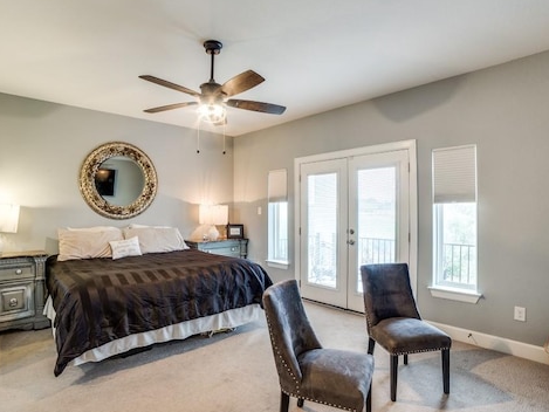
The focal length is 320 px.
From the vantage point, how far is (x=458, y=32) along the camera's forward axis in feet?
8.25

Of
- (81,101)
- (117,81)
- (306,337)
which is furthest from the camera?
(81,101)

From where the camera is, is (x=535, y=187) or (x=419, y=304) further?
(x=419, y=304)

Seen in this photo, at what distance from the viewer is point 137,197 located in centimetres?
465

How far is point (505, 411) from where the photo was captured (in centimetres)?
212

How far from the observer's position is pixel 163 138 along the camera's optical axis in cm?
494

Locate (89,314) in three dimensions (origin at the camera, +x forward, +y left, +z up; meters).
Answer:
(2.37, 1.43, -0.84)

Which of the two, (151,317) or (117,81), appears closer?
(151,317)

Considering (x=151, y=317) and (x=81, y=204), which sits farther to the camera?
(x=81, y=204)

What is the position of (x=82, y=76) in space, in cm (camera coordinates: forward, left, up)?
(319, 197, 132)

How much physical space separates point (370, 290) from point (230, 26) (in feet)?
7.55

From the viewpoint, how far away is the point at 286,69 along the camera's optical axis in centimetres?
312

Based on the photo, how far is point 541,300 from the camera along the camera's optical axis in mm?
2820

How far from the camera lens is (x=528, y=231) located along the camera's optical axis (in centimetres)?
289

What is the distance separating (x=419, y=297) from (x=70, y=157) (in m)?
4.61

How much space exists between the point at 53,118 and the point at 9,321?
244cm

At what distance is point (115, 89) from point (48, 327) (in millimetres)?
2772

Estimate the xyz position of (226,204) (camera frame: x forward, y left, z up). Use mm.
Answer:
(5789, 891, 28)

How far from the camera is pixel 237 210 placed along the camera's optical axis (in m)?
5.80

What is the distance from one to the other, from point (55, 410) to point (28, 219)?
8.59ft

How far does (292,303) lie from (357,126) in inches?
110

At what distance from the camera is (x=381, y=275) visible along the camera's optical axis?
2.65 m

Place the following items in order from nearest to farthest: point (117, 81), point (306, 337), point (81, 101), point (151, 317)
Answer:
point (306, 337) < point (151, 317) < point (117, 81) < point (81, 101)
